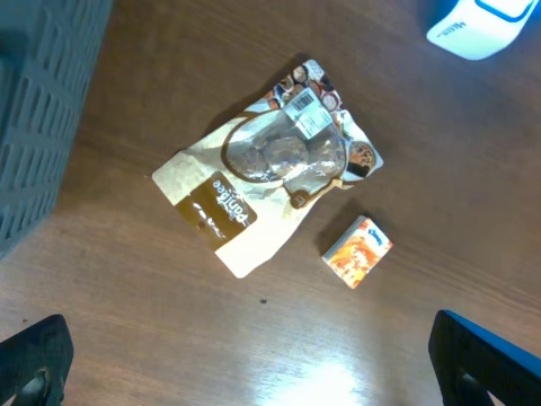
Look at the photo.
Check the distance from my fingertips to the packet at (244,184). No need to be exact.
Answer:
roughly 0.32 m
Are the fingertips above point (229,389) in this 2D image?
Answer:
yes
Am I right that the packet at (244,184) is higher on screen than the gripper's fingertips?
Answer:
yes
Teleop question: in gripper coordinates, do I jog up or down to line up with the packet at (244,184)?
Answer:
down
